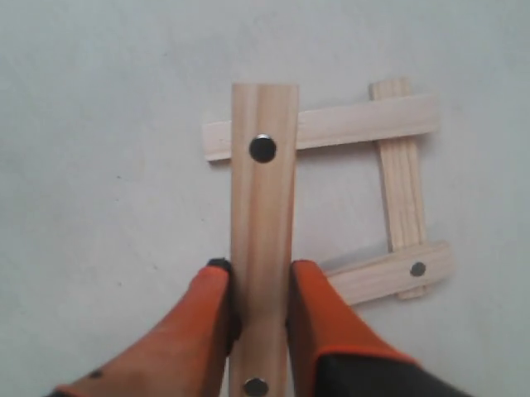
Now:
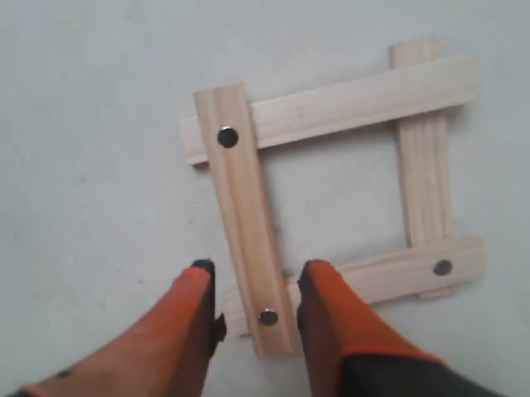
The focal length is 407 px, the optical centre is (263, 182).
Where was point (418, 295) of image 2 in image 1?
[398, 295]
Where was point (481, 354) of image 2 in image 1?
[453, 353]
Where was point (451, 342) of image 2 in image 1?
[427, 340]
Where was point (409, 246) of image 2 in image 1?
[391, 251]
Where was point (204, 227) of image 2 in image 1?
[215, 226]
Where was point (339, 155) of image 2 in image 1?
[330, 170]
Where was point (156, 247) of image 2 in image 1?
[173, 242]
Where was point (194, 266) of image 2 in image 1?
on the gripper
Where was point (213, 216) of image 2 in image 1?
[223, 216]
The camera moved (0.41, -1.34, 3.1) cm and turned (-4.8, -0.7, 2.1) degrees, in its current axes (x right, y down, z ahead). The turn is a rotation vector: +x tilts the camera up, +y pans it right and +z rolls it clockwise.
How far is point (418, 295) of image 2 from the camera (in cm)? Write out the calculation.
Match in image 1: (398, 295)
Lens distortion: small
Without the rotation = (398, 295) rotated by (4.8, 0.7, -2.1) degrees = (404, 254)
Shift in y = 254 − 295 = -41 px
Pixels from centre = 254 − 182 = 72 px
Depth = (focal length × move down − pixels from centre × move ahead) / shift = (407 × (-1.34) − 72 × 3.1) / (-41) = (-545.38 − 223.2) / (-41) = -768.58 / (-41) = 18.7 cm
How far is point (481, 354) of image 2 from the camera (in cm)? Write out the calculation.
Match in image 1: (453, 353)
Lens distortion: small
Without the rotation = (453, 353) rotated by (4.8, 0.7, -2.1) degrees = (459, 308)
Shift in y = 308 − 354 = -46 px
Pixels from centre = 308 − 182 = 126 px
Depth = (focal length × move down − pixels from centre × move ahead) / shift = (407 × (-1.34) − 126 × 3.1) / (-46) = (-545.38 − 390.6) / (-46) = -935.98 / (-46) = 20.3 cm
